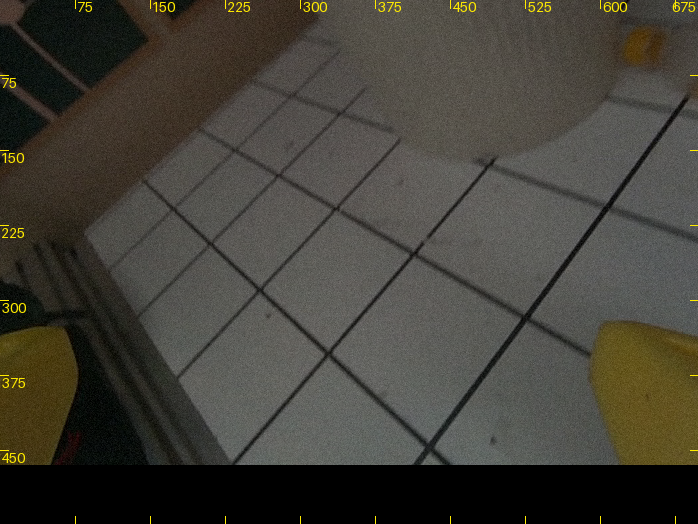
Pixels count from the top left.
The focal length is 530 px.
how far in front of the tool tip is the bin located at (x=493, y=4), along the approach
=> ~0.278 meters.
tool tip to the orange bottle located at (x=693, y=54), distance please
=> ~0.372 meters.
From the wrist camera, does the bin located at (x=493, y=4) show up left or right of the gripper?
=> Right.
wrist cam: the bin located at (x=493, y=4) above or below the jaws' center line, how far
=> Up: 0.010 meters.
